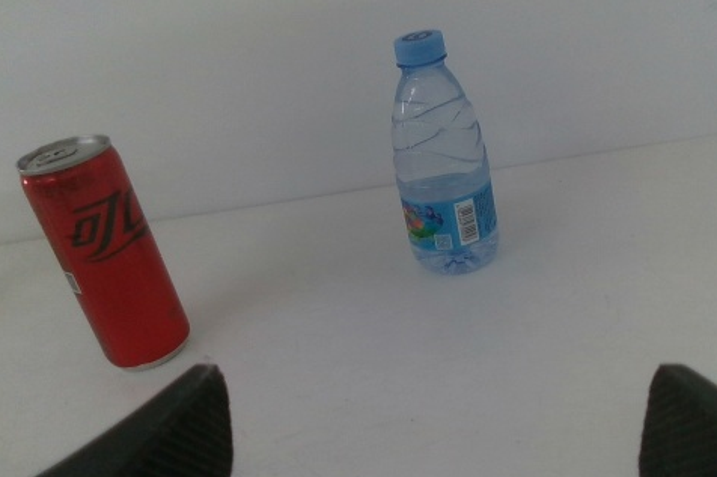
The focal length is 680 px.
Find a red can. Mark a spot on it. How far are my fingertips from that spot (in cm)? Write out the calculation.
Where the fingertips would meet: at (432, 421), depth ≈ 11.9 cm
Red can: at (101, 250), depth ≈ 41.0 cm
Ahead = object depth − fingertip depth = 41.0 − 11.9 = 29.1 cm
Right of the fingertips ≈ -18.1 cm
Down from the fingertips ≈ -2.5 cm
Total distance = √(ahead² + right² + down²) = √(29.1² + (-18.1)² + (-2.5)²) = 34.4 cm
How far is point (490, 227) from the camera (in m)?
0.482
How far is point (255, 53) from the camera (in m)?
0.596
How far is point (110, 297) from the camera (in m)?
0.423
